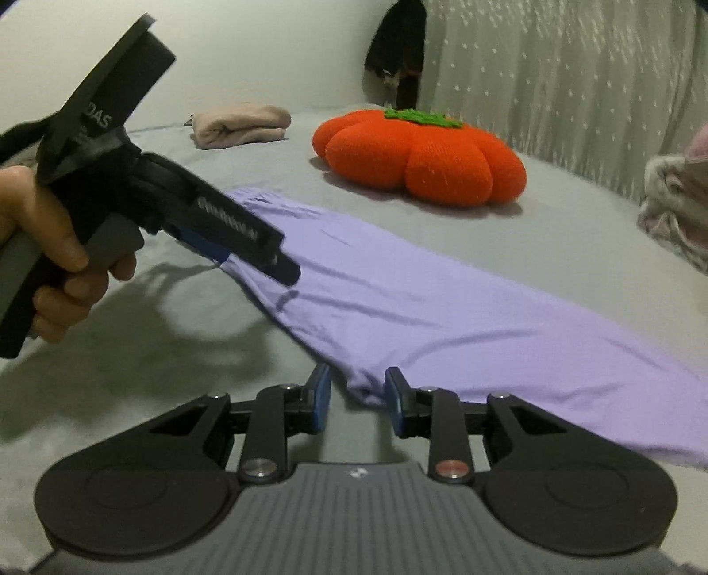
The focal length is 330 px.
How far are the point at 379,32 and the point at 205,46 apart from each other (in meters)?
1.349

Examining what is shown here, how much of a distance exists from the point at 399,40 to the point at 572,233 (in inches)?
89.59

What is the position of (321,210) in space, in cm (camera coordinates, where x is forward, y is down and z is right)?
(35.9, -9.2, -3.9)

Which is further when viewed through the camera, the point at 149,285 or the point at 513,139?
the point at 513,139

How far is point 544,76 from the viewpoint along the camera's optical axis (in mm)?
1559

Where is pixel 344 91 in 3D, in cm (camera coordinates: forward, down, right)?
(214.7, -151.9, -9.5)

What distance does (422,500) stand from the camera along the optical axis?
1.76 inches

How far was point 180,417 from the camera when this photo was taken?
0.076 meters

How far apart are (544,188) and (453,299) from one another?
62.2 cm

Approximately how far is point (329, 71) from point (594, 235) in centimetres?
216.1

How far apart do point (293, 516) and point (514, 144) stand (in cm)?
245.3

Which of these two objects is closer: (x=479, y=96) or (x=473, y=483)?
(x=473, y=483)

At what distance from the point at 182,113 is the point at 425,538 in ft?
6.224

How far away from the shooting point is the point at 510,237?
0.386 metres

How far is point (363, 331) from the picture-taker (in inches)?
8.54

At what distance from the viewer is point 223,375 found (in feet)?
0.577

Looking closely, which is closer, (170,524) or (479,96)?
(170,524)

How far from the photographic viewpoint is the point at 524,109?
178.5cm

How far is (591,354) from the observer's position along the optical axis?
21.3cm

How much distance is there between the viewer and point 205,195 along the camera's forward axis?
0.426ft

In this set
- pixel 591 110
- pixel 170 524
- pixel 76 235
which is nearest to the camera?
pixel 170 524

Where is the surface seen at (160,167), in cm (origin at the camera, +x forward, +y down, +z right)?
(11.6, -5.4, -8.4)

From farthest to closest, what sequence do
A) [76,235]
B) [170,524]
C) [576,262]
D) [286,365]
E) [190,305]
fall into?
[576,262] > [190,305] > [286,365] > [76,235] > [170,524]
